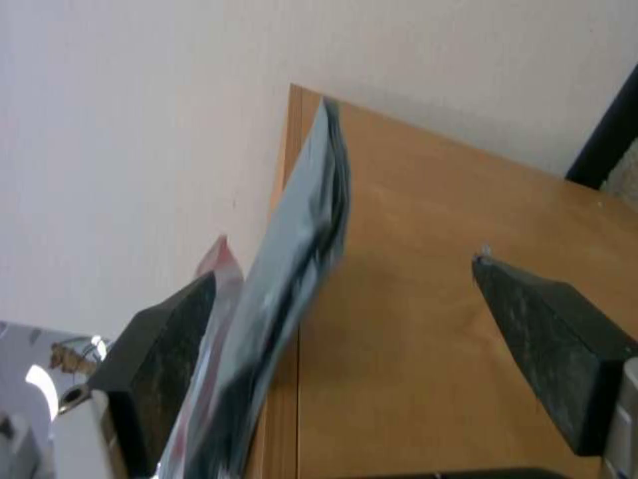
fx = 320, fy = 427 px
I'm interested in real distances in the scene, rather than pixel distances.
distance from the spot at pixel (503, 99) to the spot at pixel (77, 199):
56.8 cm
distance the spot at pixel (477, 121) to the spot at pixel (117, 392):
45.5 cm
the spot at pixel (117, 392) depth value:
7.0 cm
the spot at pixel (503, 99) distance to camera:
41.2 cm
